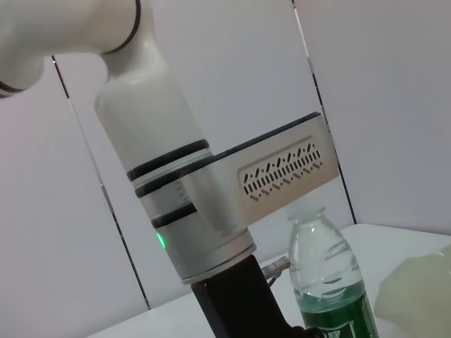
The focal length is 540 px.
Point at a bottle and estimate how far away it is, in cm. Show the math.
Location: (326, 277)
Edge pixels: (300, 307), (364, 289)
Size in the image = √((364 - 300)² + (307 - 289)²) = 66 px
Physical size ≈ 5.5 cm
Depth = focal length × physical size / size in the image = 540 × 5.5 / 66 = 45.0 cm
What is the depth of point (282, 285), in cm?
80.2
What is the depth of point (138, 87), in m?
0.316
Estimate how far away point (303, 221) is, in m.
0.442
